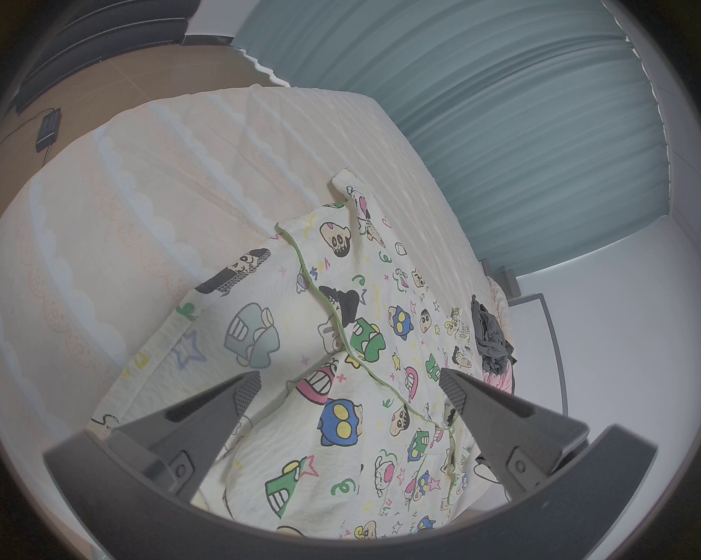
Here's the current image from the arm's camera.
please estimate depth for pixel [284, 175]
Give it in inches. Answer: 7.9
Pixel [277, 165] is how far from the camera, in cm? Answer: 19.7
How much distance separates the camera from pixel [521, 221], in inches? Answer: 48.1
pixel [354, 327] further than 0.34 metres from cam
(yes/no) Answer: no
